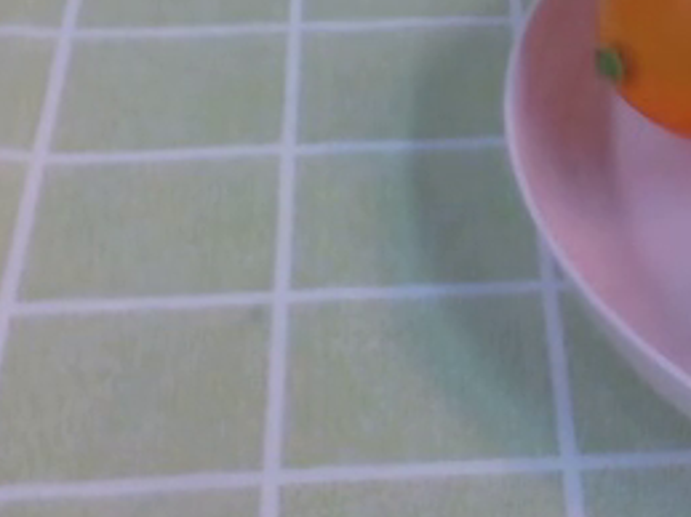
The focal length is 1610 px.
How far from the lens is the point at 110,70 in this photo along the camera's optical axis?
34.8cm

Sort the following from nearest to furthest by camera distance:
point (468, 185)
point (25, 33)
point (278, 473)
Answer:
point (278, 473) < point (468, 185) < point (25, 33)

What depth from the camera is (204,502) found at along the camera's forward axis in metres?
0.27

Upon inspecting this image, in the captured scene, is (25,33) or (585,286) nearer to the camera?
(585,286)

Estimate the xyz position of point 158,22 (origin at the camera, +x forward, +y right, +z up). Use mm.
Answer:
(360, -41, 52)

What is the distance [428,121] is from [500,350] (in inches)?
2.52

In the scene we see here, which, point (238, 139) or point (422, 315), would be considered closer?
point (422, 315)

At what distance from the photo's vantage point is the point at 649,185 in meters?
0.31

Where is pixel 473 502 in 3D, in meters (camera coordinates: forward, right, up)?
(0.264, 0.021, -0.040)

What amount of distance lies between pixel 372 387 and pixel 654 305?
0.172 feet

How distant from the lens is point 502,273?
0.30 meters

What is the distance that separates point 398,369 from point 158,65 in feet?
0.33

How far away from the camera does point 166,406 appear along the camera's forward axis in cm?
28.3

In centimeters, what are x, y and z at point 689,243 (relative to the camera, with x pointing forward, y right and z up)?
(29.7, 6.4, 0.3)

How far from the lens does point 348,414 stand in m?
0.28

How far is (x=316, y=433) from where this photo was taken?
0.28m

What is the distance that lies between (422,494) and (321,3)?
0.448 feet

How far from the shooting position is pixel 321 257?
12.00 inches

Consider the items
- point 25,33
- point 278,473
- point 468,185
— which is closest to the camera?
point 278,473

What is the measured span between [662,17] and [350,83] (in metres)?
0.08

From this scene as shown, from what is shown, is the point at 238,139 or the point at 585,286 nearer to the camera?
the point at 585,286

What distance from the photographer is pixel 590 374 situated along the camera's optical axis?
281 millimetres

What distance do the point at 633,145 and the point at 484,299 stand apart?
0.160 feet
